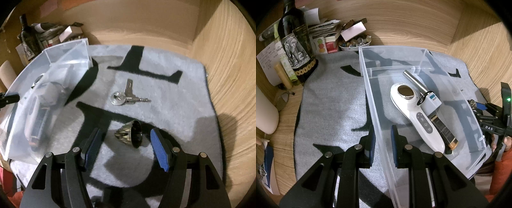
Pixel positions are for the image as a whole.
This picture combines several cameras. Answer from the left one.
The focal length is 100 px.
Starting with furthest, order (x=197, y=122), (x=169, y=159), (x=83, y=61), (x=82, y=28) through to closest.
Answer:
1. (x=82, y=28)
2. (x=83, y=61)
3. (x=197, y=122)
4. (x=169, y=159)

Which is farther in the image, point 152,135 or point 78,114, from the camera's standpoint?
point 78,114

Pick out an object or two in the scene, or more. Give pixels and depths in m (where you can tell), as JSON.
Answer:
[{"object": "ring", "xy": [126, 97]}, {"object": "brass-coloured ridged bell", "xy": [129, 136], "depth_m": 0.100}]

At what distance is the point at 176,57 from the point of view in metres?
0.216

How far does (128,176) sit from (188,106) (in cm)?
13.7

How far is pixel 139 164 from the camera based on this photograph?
0.099m

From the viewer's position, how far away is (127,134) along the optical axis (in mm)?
102

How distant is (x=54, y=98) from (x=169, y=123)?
19.0 centimetres

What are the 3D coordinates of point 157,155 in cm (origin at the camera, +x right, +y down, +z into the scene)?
(3.1, 4.8, 8.4)

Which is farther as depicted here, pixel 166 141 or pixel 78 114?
pixel 78 114

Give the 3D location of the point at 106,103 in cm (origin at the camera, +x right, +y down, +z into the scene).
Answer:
(-3.0, -0.5, 15.2)

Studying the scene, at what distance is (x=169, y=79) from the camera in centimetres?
17.9

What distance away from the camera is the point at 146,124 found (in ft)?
0.424

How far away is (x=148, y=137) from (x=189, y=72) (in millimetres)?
180

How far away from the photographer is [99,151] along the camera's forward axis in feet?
0.358

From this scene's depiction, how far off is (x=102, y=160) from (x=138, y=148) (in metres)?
0.046

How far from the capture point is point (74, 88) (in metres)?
0.172

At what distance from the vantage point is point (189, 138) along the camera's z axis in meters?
0.113
